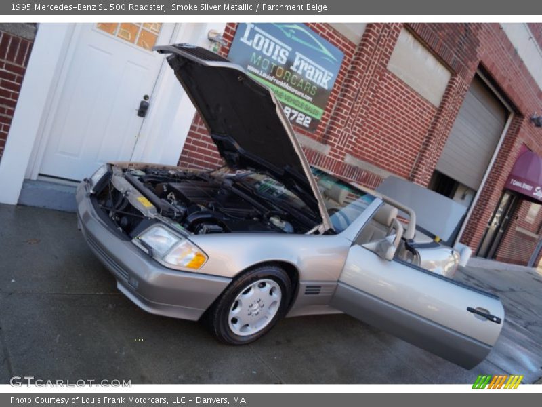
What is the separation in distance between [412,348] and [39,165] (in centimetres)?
455

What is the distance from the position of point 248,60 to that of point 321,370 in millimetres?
4105

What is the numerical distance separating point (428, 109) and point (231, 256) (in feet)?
24.4

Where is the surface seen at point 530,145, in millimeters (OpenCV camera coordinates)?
(8383, -1869, 12844)

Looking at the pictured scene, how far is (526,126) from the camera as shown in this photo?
11969 millimetres

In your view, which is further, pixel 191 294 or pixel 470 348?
pixel 470 348

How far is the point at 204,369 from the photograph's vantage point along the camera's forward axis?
8.69ft

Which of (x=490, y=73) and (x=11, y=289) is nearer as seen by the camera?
(x=11, y=289)

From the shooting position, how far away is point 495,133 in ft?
38.2

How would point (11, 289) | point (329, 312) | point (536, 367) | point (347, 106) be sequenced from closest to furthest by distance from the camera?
point (11, 289)
point (329, 312)
point (536, 367)
point (347, 106)

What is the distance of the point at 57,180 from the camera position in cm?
476

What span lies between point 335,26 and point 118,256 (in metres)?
5.26

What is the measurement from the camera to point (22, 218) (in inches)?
157

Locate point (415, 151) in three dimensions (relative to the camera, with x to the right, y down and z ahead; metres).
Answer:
(3.26, -1.17, 8.98)

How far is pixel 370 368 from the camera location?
135 inches

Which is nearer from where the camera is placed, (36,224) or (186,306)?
(186,306)

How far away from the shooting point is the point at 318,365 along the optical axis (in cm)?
317

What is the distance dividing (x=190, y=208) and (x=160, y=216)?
341 mm

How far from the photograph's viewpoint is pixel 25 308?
269 centimetres

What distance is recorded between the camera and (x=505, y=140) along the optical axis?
11.9m

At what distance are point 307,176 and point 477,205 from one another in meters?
10.8

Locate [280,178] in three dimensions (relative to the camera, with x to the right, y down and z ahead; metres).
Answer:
(0.09, -0.23, 3.70)

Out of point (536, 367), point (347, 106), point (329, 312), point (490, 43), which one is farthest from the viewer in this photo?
point (490, 43)
